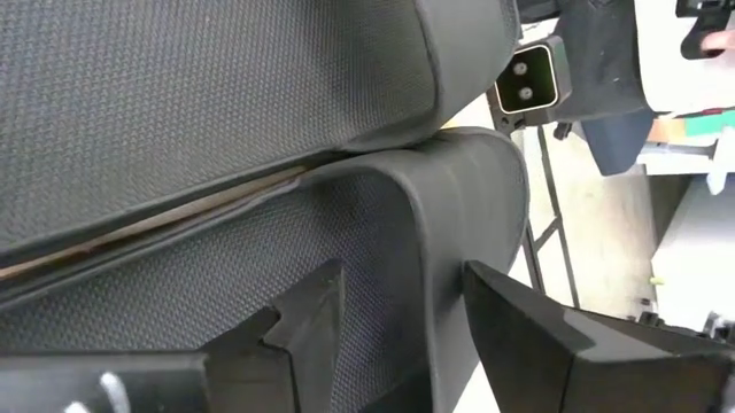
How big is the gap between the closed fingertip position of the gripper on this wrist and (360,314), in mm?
43

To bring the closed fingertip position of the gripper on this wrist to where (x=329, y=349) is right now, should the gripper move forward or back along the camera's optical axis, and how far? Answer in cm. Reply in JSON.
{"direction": "back", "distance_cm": 2.3}

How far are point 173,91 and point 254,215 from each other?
0.144ft

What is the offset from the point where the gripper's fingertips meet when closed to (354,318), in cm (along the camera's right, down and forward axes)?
(-1.7, 2.3, 3.2)

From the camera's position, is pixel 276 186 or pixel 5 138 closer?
pixel 5 138

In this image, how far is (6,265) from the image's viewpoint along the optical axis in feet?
0.281

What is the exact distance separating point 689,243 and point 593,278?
4.335ft

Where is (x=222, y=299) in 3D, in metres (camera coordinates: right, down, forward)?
(-0.047, 0.029, 0.116)

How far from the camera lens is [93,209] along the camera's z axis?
95 mm

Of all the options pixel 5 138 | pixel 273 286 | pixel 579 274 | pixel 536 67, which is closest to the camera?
pixel 5 138

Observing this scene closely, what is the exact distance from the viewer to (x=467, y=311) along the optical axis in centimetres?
10.0

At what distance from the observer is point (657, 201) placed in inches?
116.85

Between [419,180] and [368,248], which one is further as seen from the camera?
[368,248]

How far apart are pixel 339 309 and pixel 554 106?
240 millimetres

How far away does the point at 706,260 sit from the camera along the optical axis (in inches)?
105.74

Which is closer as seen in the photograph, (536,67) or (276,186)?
(276,186)

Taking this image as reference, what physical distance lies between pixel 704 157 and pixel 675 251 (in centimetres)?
208.4

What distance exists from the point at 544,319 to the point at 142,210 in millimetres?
102

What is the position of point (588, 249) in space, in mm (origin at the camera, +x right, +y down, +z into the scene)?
(1276, 251, 2170)

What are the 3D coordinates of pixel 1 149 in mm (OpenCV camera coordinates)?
(-84, -13, 84)

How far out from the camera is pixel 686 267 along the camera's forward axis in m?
2.775

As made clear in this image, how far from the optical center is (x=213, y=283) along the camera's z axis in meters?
0.115

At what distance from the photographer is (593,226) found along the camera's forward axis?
221.1cm

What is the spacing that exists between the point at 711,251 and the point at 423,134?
142.33 inches

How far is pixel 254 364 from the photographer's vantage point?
4.6 cm

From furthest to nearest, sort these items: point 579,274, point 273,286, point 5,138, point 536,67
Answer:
point 579,274
point 536,67
point 273,286
point 5,138

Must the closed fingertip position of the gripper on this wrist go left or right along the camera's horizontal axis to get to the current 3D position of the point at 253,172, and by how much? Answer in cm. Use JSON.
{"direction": "left", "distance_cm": 4.8}
